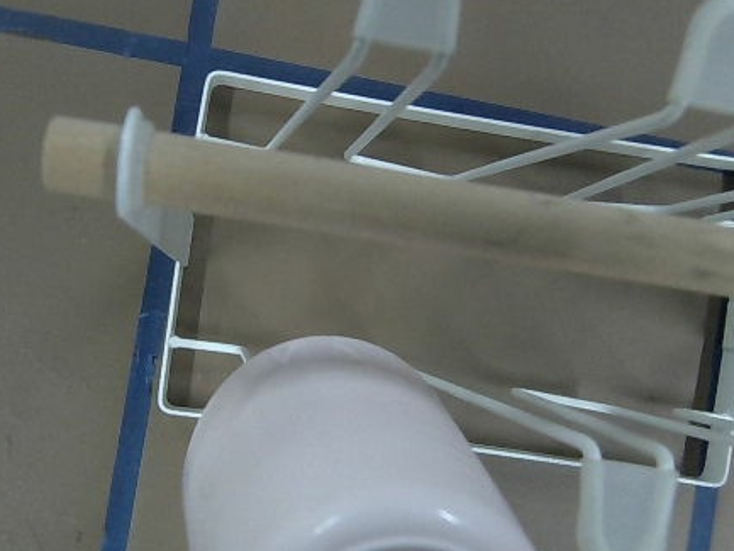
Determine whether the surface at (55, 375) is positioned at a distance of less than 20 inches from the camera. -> Yes.
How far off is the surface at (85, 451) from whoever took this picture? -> 11.6 inches.
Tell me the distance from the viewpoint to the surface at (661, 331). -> 13.1 inches.
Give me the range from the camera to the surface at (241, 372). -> 7.3 inches.
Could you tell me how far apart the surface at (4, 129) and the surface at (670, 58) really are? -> 10.6 inches.
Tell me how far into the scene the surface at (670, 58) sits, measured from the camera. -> 13.3 inches.
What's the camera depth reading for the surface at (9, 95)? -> 11.7 inches.
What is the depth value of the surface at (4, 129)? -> 11.7 inches.
